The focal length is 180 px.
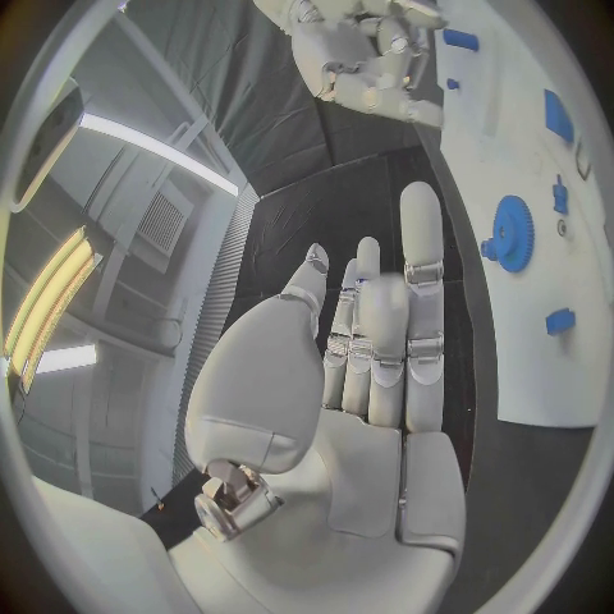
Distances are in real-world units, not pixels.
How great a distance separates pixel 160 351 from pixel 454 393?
2.220 m

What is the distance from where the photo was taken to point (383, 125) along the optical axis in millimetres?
834

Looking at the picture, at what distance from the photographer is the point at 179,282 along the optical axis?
1589 mm

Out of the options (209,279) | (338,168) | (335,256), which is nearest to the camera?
(335,256)

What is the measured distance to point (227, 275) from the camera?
131.0cm

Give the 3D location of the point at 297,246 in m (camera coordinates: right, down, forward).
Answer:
(-0.075, -0.304, 1.015)

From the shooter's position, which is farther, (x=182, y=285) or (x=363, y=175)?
(x=182, y=285)

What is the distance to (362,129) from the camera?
2.967ft

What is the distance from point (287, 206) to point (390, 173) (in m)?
0.729

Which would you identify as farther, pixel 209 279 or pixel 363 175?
pixel 209 279

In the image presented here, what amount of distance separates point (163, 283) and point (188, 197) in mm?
934

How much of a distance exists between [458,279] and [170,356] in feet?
7.144

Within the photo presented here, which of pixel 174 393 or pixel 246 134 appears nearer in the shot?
pixel 246 134

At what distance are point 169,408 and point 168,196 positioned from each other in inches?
72.30

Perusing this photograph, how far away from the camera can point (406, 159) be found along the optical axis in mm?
857

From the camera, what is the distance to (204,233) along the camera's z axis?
5.794 feet

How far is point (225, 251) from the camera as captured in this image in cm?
143.3

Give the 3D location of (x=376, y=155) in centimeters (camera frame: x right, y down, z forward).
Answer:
(46.4, -85.5, 97.3)

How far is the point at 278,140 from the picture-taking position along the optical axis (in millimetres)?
1012

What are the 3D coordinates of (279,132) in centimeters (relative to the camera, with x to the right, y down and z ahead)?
(-21.3, -99.6, 97.0)

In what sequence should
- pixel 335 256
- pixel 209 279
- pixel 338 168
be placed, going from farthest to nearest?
pixel 209 279 > pixel 338 168 > pixel 335 256

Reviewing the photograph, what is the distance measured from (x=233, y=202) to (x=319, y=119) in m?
1.239

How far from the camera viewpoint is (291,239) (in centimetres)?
105.3
